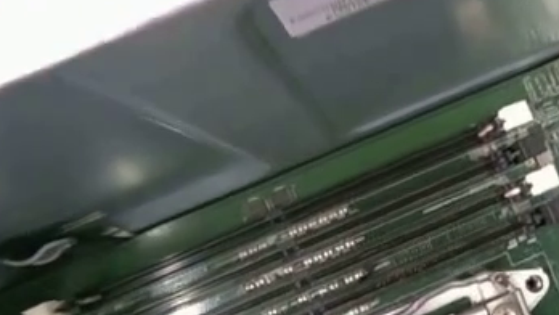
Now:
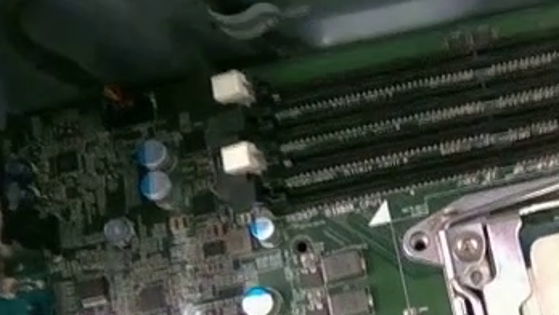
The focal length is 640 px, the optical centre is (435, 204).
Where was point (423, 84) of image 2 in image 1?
[234, 256]
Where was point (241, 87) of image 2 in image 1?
out of view
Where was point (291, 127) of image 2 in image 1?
out of view
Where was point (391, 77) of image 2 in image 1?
[202, 255]
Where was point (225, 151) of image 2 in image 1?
out of view
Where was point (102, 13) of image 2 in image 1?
out of view
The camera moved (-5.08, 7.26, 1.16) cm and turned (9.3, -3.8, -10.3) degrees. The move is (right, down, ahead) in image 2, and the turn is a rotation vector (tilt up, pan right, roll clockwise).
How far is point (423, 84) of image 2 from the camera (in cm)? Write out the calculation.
Match in image 1: (234, 256)
Lens distortion: small
Without the rotation = (234, 256) rotated by (-9.3, 3.8, 10.3) degrees = (260, 327)
Parallax in y = 327 - 84 = 243 px
Pixels from centre = 327 - 204 = 123 px
Depth = (focal length * move down - pixels from centre * move ahead) / parallax = (640 * 7.26 - 123 * 1.16) / 243 = (4646.4 - 142.68) / 243 = 4503.72 / 243 = 18.5 cm
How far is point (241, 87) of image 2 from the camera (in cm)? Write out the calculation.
Match in image 1: out of view, so can't triangulate
Depth ~ 16.9 cm
